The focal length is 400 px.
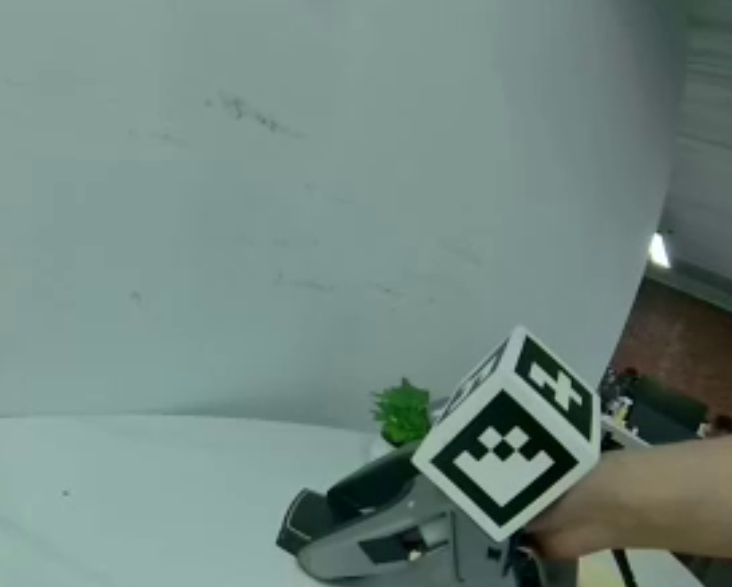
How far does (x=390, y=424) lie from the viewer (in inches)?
15.37

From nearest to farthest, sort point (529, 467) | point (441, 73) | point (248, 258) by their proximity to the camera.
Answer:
1. point (529, 467)
2. point (248, 258)
3. point (441, 73)

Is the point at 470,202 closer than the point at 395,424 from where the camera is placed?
No

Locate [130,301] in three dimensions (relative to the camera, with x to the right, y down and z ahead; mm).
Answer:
(-213, -2, 333)

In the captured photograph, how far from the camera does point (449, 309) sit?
0.712m

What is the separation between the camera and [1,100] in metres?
0.226

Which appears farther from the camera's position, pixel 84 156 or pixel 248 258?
pixel 248 258

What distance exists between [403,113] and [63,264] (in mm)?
425

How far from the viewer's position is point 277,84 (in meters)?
0.396

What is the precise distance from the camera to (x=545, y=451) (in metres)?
0.182

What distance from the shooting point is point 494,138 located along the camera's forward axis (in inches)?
26.73

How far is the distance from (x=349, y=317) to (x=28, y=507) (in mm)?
432

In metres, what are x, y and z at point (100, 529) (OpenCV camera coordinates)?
(-0.169, 0.150, 0.193)

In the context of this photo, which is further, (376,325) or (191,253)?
(376,325)

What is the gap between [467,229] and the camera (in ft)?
2.252

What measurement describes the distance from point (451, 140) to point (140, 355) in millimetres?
501

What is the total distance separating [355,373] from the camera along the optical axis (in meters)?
0.583

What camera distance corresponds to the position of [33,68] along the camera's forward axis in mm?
239

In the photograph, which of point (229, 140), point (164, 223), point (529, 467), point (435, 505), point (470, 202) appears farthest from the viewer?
point (470, 202)

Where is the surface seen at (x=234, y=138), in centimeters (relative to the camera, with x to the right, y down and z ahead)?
(-11.5, -15.2, 37.6)

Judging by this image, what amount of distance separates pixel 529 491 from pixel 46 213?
0.382 m

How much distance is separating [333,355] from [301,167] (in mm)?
241

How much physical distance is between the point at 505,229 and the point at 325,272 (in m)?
0.418
